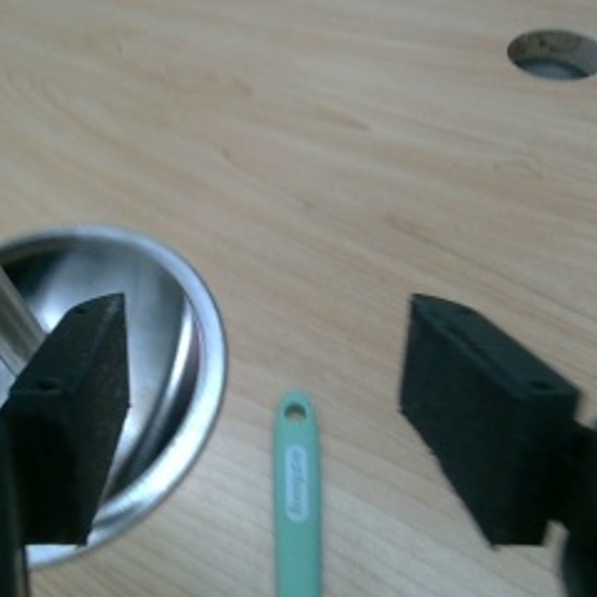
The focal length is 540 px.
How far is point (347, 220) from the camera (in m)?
0.244
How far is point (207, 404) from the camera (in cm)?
19.7
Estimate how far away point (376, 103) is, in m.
0.289
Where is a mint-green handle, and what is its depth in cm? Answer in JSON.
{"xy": [297, 444], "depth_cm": 18.4}
